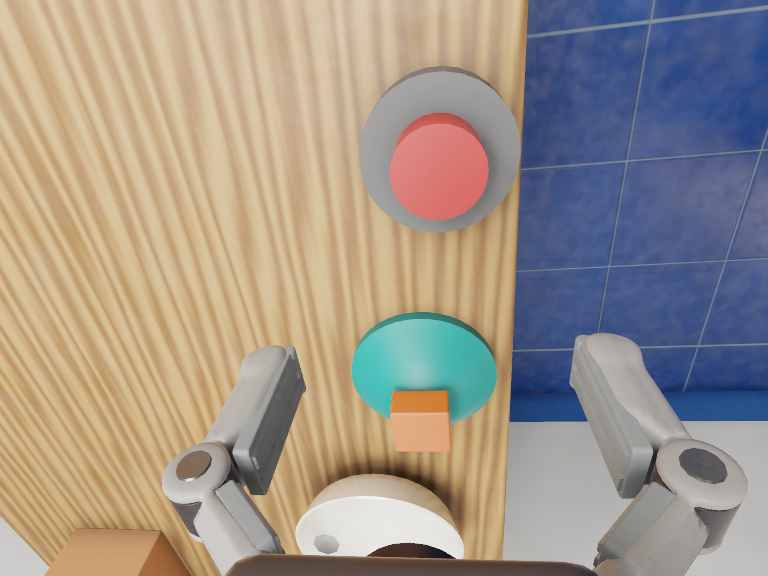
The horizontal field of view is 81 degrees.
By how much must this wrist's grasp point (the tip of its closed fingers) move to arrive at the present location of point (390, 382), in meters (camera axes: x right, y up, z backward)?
(-0.007, -0.059, -0.254)

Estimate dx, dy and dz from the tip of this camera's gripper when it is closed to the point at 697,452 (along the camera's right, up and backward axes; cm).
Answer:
(4.1, -0.9, 4.1)

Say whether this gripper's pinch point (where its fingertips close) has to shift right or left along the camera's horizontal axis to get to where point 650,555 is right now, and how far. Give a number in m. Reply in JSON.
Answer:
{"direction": "right", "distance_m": 0.027}

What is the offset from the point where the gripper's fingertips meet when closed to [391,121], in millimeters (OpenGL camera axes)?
(-8, 120, -152)

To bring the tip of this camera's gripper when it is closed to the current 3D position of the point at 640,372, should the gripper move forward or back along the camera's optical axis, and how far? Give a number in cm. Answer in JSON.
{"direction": "back", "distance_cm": 2.2}

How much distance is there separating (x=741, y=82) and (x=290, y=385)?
1300mm

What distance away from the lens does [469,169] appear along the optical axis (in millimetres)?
252

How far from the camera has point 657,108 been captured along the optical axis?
1.042 m

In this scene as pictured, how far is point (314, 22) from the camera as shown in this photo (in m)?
0.271

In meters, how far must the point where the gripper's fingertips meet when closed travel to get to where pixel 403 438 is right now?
0.257

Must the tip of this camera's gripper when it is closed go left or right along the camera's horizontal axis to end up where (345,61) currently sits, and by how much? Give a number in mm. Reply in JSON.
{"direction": "left", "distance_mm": 37}

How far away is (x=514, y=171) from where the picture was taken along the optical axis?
279 mm

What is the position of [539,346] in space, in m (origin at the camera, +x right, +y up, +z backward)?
(0.500, -0.188, -1.440)

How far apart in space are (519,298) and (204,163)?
116.6 centimetres

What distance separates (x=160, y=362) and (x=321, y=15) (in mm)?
343

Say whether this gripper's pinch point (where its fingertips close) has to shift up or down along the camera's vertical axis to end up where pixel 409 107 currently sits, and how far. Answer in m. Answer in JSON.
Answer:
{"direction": "up", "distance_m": 0.126}

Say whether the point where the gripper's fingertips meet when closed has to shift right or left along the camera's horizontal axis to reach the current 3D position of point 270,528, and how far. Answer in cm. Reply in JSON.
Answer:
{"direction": "left", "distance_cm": 3.2}

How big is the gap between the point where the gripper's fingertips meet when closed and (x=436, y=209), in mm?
164

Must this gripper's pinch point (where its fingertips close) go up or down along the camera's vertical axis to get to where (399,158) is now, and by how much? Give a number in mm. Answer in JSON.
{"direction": "up", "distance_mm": 92}

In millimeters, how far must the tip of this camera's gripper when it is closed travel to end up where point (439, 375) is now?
252
